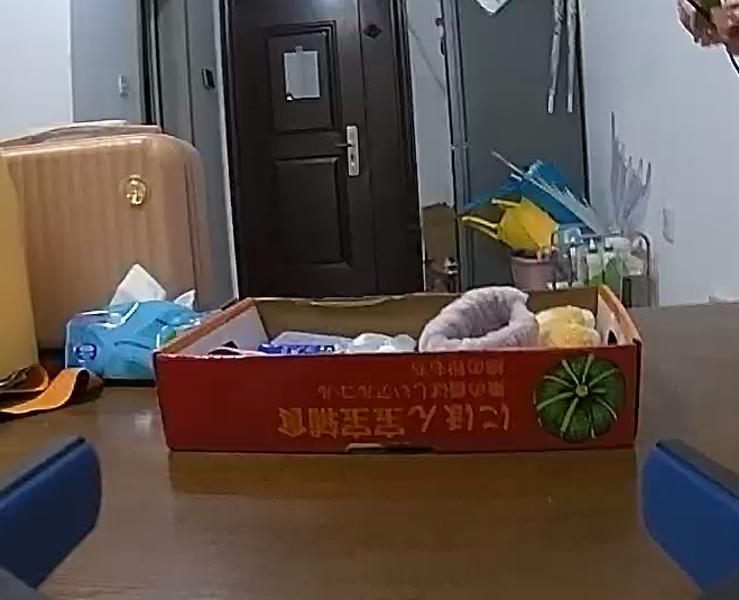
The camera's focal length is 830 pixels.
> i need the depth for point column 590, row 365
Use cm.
52.1 centimeters
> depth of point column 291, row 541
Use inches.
17.2 inches
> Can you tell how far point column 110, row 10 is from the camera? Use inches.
134.4 inches
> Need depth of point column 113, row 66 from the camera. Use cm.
347.1 centimeters
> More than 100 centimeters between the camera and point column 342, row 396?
no
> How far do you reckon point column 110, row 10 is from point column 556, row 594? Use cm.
358.3 centimeters
